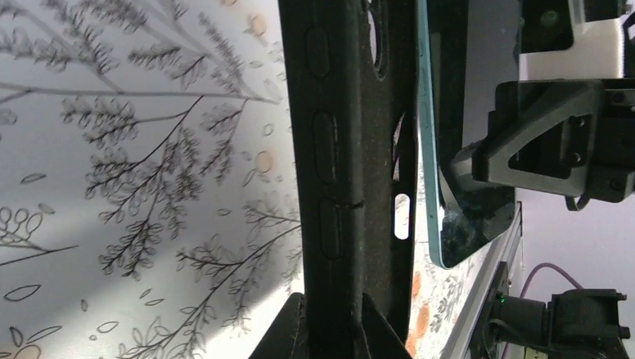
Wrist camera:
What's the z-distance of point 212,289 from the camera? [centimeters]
~12.8 centimetres
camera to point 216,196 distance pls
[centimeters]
~12.9 centimetres
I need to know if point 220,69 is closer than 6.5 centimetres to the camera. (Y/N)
N
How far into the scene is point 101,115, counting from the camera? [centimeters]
~9.8 centimetres
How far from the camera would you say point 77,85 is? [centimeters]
~9.3 centimetres
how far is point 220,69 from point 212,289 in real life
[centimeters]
~7.9 centimetres
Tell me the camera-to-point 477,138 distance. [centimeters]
~18.2 centimetres
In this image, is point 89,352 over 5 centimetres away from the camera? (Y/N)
Y
